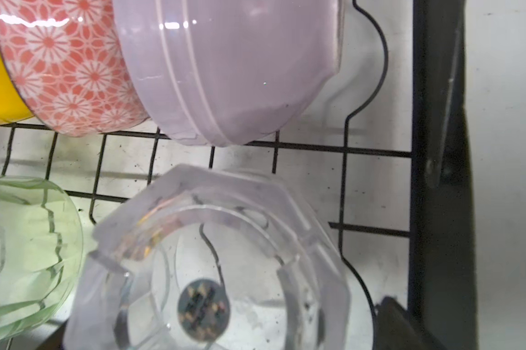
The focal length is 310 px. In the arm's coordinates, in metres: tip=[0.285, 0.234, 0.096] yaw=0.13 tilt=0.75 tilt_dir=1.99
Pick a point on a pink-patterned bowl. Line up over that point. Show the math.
Pink-patterned bowl: pixel (52, 15)
Spot straight below the gripper: (276, 270)
Offset right in the image ≈ -0.059 m
Offset up in the image ≈ 0.089 m
Image right, in the arm's axes = (cos(yaw), sin(yaw)) = (cos(0.13), sin(0.13)) = (0.992, 0.130)
Image up, in the arm's axes = (-sin(yaw), cos(yaw)) = (-0.130, 0.992)
Move = offset right × image right + offset up × image up = -0.059 × (0.992, 0.130) + 0.089 × (-0.130, 0.992) = (-0.070, 0.081) m
New position = tip + move = (0.285, 0.234) + (-0.070, 0.081) = (0.215, 0.315) m
Distance to move = √((-0.070)² + 0.081²) = 0.107 m
Lined up before moving (within 0.02 m)? 0.107 ≥ 0.02, so no
